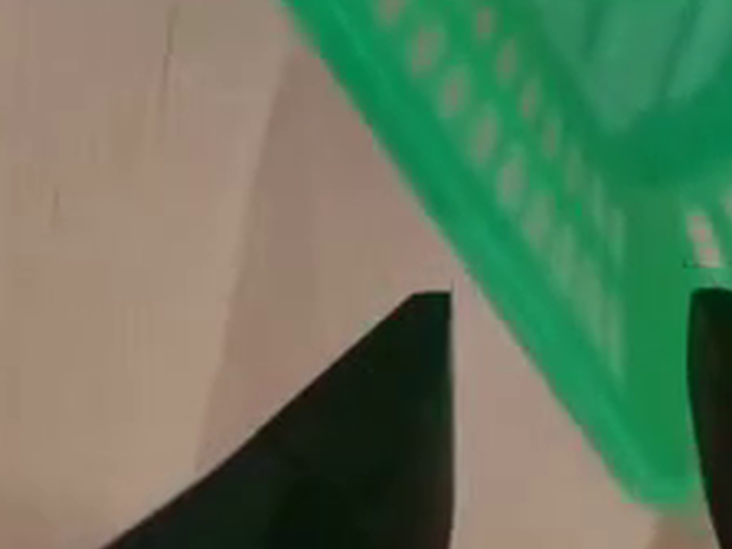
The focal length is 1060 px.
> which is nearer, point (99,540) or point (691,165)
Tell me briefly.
The closer one is point (691,165).
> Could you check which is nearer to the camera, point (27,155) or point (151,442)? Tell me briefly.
Point (27,155) is in front.
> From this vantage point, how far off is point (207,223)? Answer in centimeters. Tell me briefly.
Its depth is about 20.0 cm.
